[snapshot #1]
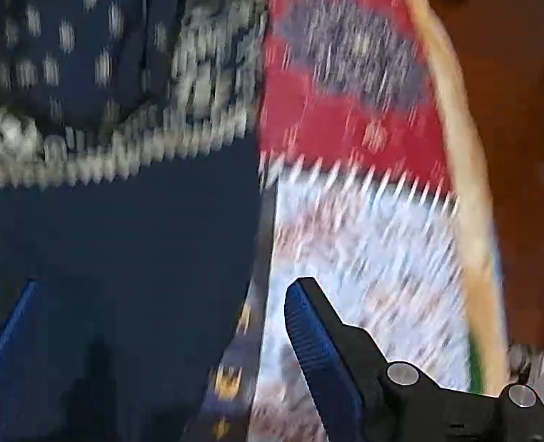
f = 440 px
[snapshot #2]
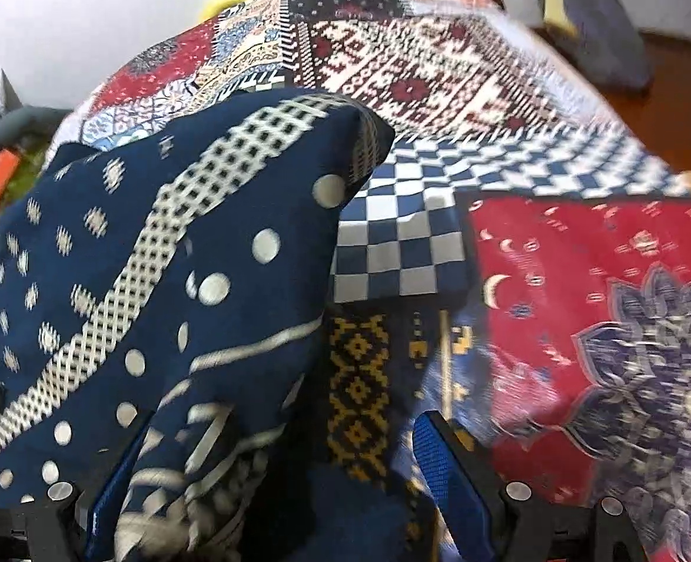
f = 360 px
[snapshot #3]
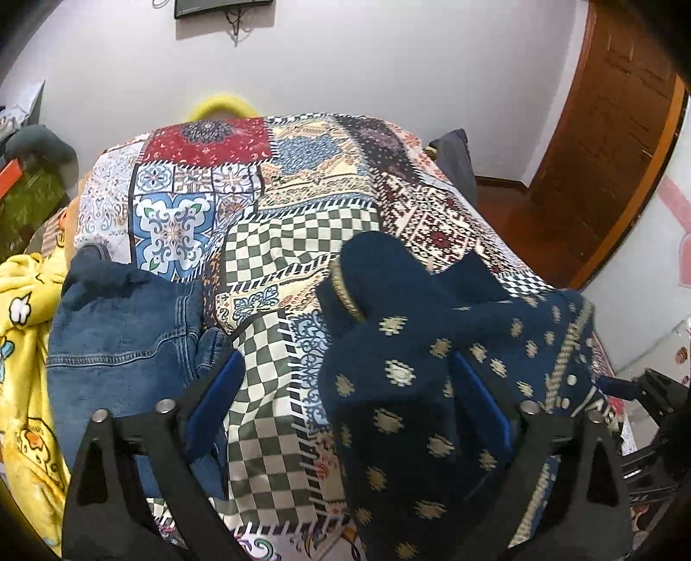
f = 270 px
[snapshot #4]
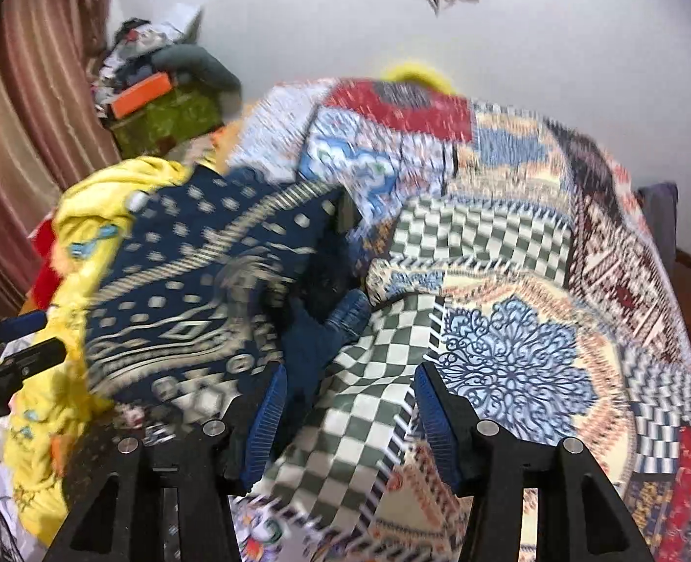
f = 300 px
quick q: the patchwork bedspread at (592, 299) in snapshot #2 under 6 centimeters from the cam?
No
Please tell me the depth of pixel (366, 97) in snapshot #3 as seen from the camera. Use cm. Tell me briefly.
Depth: 104.7 centimeters.
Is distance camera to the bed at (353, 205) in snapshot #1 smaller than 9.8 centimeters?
No
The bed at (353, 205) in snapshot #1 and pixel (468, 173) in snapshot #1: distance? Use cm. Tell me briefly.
Around 11.5 centimeters.
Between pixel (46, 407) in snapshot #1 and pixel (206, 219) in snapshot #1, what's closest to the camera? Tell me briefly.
It's pixel (46, 407) in snapshot #1.
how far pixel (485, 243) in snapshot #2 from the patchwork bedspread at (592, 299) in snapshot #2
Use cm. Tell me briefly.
roughly 5.3 centimeters
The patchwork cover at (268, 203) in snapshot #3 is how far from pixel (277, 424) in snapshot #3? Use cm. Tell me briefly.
Approximately 28.3 centimeters.
